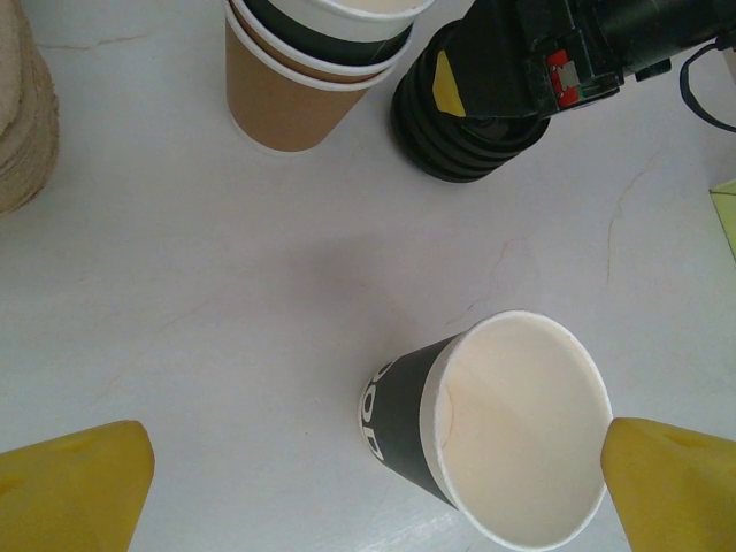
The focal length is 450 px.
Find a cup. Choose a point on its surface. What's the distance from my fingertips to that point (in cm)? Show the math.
Where the fingertips would meet: pixel (376, 443), depth: about 9.4 cm
Cup: pixel (514, 470), depth: about 21.2 cm
Forward = object depth - fingertip depth = 21.2 - 9.4 = 11.8 cm
Right of the fingertips: about 6.7 cm
Down from the fingertips: about 5.7 cm
Straight-line distance = sqrt(forward^2 + right^2 + down^2) = sqrt(11.8^2 + 6.7^2 + 5.7^2) = 14.7 cm
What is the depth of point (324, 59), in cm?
18.3
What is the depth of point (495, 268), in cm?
32.4
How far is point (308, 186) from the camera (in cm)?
28.1
